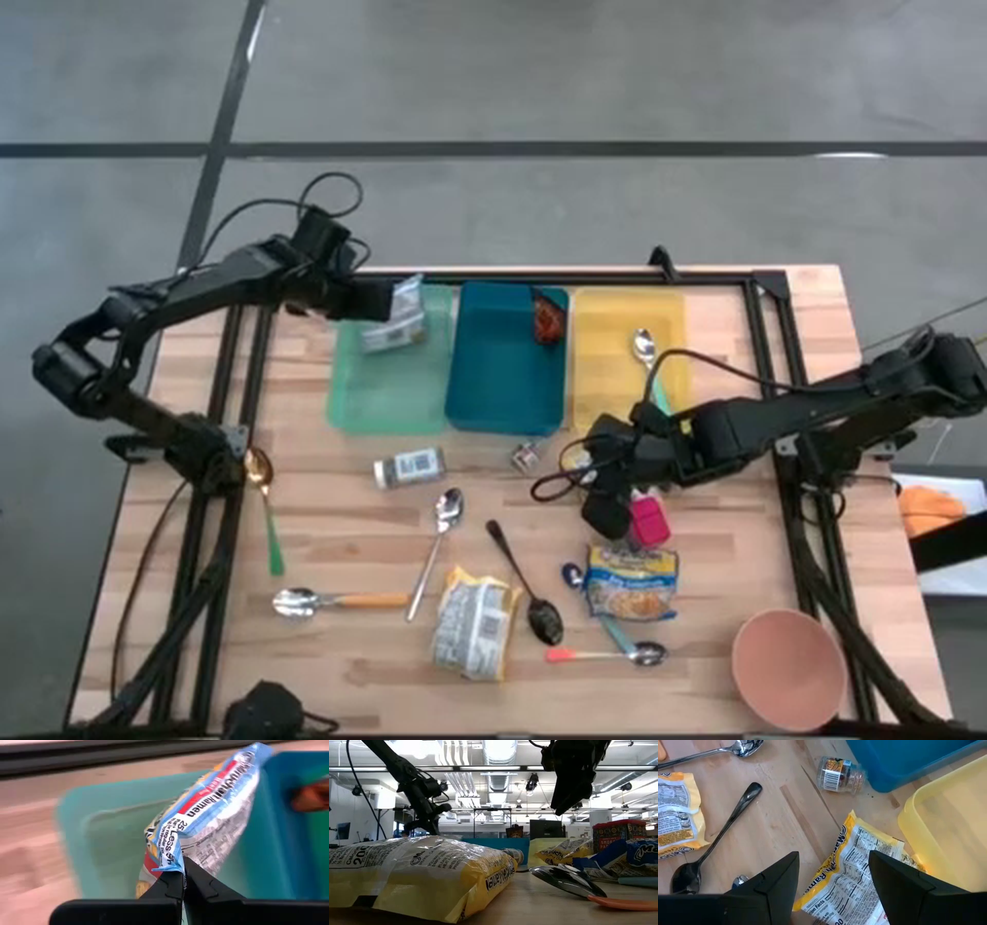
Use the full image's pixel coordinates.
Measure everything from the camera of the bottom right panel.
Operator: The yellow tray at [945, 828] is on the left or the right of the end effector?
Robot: right
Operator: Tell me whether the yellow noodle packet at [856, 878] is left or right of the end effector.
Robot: right
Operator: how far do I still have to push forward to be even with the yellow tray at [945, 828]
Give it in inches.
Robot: 4.3
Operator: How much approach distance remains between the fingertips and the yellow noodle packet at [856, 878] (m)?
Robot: 0.042
